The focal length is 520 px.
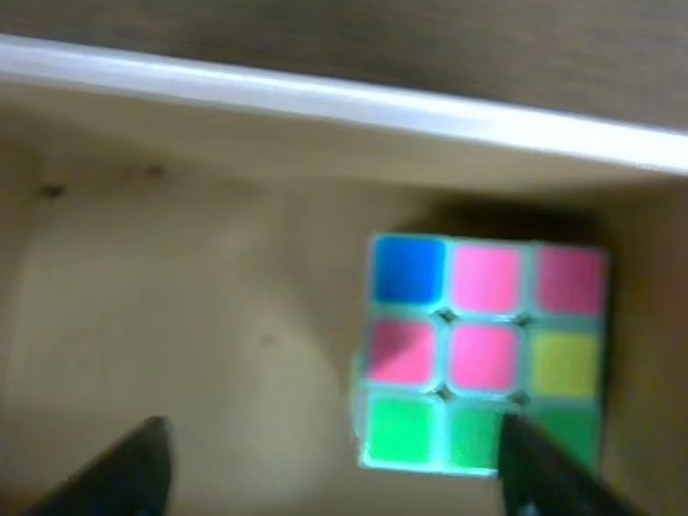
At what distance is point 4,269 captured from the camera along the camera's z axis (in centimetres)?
17.1

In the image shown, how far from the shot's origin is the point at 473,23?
0.618ft

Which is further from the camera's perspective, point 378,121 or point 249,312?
point 249,312

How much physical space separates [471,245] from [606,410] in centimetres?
5.2

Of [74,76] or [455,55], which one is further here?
[455,55]

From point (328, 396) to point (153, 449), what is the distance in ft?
0.35

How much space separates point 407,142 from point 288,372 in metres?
0.11

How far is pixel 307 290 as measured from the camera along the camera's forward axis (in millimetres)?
184

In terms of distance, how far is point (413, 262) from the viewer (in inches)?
4.94

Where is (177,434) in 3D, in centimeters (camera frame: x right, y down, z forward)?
(-5.9, 6.2, 18.2)

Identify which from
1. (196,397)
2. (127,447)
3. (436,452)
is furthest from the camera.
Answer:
(196,397)

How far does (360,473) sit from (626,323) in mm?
102

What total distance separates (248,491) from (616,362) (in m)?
0.13

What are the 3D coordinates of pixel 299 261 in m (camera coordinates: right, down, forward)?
(-0.016, 0.001, 0.184)

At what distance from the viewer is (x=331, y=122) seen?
0.10 metres

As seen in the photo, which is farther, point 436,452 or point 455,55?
point 455,55

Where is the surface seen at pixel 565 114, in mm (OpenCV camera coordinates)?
(78, -51, 187)

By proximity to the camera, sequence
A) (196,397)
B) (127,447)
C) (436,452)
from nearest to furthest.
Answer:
(127,447) < (436,452) < (196,397)

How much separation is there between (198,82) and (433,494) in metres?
0.15

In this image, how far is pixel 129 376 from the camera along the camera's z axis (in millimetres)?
182

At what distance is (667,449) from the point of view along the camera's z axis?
10.6 centimetres

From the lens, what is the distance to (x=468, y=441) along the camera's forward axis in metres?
0.12

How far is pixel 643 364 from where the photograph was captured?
0.384 ft
